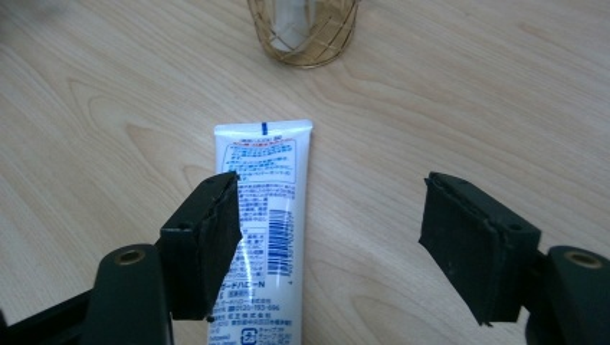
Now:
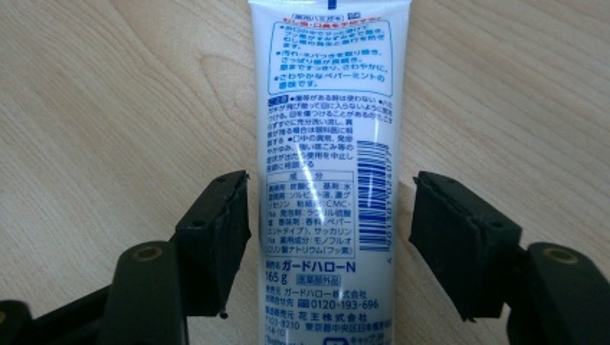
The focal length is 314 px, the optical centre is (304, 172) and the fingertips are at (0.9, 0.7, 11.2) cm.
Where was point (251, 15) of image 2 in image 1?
[215, 141]
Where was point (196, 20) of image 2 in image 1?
[182, 146]
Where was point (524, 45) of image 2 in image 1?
[386, 148]
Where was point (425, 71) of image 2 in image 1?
[325, 166]
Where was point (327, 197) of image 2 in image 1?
[249, 243]
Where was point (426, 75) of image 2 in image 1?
[326, 170]
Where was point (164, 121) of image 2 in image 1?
[157, 209]
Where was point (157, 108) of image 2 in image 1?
[153, 201]
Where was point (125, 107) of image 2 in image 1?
[132, 201]
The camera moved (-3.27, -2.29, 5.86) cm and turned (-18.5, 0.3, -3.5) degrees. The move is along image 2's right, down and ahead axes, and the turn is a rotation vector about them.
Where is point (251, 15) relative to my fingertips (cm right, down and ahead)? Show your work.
Same point in image 1: (215, 141)
Lens distortion: small
Corrected for the turn = (215, 141) rotated by (18.5, -0.3, 3.5) degrees = (210, 25)
Disparity in x = 210 − 251 = -41 px
Pixels from centre = 210 − 304 = -94 px
Depth = (focal length × move right − pixels from centre × move ahead) ÷ disparity = (314 × (-3.27) − (-94) × 5.86) ÷ (-41) = (-1026.78 − (-550.84)) ÷ (-41) = -475.94 ÷ (-41) = 11.6 cm
Right of the camera = (x − centre x) × depth ÷ focal length = (251 − 304) × 11.6 ÷ 314 = -2.0 cm
Down from the camera = (y − centre y) × depth ÷ focal length = (15 − 172) × 11.6 ÷ 314 = -5.8 cm
From the fingertips = (right, down, depth) − fingertips = (-2.0, -5.8, 11.6) − (0.9, 0.7, 11.2) = (-2.9, -6.5, 0.4) cm
Would the fingertips close on that exact spot? no
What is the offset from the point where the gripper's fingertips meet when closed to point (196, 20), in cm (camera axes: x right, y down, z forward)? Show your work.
Same point in image 1: (182, 146)
Lens distortion: small
Corrected for the turn = (182, 146) rotated by (18.5, -0.3, 3.5) degrees = (174, 29)
Disparity in x = 174 − 196 = -22 px
Pixels from centre = 174 − 304 = -130 px
Depth = (focal length × move right − pixels from centre × move ahead) ÷ disparity = (314 × (-3.27) − (-130) × 5.86) ÷ (-22) = (-1026.78 − (-761.8)) ÷ (-22) = -264.98 ÷ (-22) = 12.0 cm
Right of the camera = (x − centre x) × depth ÷ focal length = (196 − 304) × 12.0 ÷ 314 = -4.1 cm
Down from the camera = (y − centre y) × depth ÷ focal length = (20 − 172) × 12.0 ÷ 314 = -5.8 cm
From the fingertips = (right, down, depth) − fingertips = (-4.1, -5.8, 12.0) − (0.9, 0.7, 11.2) = (-5.0, -6.5, 0.8) cm
Would the fingertips close on that exact spot? no
